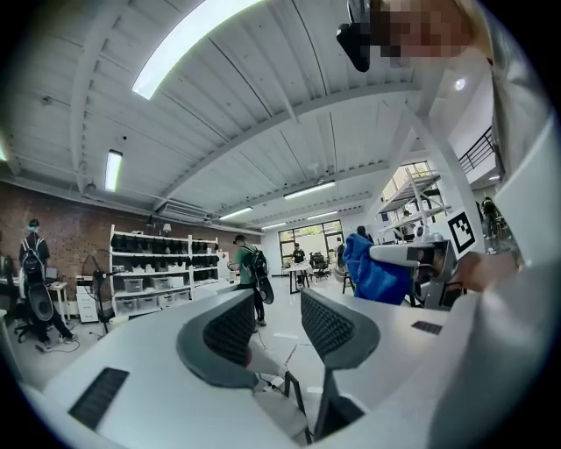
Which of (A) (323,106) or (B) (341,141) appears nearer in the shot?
(A) (323,106)

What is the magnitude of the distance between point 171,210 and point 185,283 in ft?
6.928

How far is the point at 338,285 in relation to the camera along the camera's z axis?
387.1 cm

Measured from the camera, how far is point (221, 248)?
519.4cm

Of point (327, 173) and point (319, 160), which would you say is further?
point (327, 173)

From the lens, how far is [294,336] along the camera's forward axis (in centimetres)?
169.4

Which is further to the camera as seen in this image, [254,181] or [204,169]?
[254,181]

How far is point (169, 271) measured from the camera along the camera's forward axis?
2.717m

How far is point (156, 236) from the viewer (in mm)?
2596

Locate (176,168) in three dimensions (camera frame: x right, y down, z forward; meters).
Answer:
(-1.928, -1.052, 2.042)

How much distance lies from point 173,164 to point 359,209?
20.785ft

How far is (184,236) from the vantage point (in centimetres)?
387.0

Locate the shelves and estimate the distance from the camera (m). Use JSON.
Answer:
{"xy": [162, 263], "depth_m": 2.594}

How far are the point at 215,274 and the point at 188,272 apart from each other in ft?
3.291

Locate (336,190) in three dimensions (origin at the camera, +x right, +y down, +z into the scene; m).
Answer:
(1.878, -1.070, 3.971)

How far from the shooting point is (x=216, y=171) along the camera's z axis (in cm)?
242.4

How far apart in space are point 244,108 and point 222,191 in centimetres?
231.8

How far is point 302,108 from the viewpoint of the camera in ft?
4.254
